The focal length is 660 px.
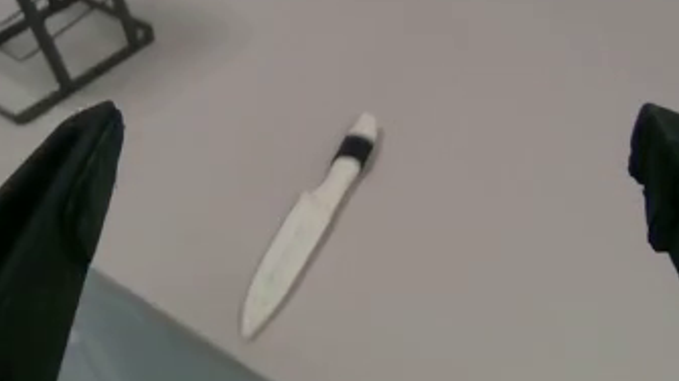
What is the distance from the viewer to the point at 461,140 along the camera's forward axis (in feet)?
1.506

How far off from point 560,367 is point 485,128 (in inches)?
6.85

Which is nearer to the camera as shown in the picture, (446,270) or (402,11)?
(446,270)

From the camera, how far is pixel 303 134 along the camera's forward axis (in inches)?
18.66

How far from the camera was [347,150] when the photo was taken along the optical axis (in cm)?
44.9

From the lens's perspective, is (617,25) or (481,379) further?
(617,25)

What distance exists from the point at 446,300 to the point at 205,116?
22.8 cm

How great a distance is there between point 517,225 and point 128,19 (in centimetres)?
35.8

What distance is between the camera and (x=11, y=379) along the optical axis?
0.082 m

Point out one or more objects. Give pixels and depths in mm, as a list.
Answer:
- knife (313, 221): 420 mm

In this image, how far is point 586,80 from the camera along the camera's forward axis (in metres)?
0.487

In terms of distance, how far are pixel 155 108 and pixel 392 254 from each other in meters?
0.224

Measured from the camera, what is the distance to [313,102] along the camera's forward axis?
0.494 meters

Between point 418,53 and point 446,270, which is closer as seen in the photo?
point 446,270

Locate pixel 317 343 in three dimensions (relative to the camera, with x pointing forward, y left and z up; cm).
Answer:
(37.7, 1.3, -8.5)

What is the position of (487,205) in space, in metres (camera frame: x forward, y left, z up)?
(0.424, -0.094, -0.009)

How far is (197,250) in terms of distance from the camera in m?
0.421

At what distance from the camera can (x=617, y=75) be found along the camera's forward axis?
488 mm
